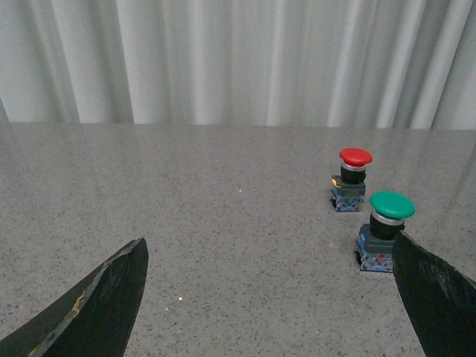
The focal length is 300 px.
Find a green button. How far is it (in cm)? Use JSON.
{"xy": [392, 204], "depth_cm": 26.3}
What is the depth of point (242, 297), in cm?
26.6
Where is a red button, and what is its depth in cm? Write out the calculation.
Position in the image: (354, 156)
Opposite edges: (341, 157), (372, 157)
Size in the image = 372 − 341 = 31 px
True size ≈ 3.5 cm
Depth = focal length × true size / size in the image = 300 × 3.5 / 31 = 33.9 cm
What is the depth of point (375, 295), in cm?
26.9
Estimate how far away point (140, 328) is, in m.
0.240
